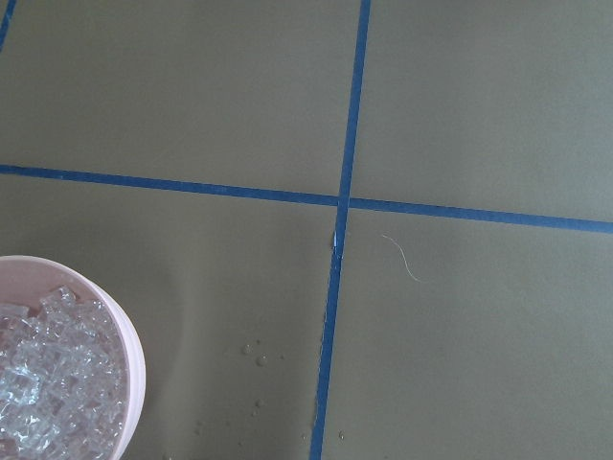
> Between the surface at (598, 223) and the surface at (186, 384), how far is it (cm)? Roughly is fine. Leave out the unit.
41
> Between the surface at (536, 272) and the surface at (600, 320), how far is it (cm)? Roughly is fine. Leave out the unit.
7
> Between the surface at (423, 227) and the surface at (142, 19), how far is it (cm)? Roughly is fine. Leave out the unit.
38
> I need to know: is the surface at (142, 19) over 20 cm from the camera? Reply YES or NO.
YES
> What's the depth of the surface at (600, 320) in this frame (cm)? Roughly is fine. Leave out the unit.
39
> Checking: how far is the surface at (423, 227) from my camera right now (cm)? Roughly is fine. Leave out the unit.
42
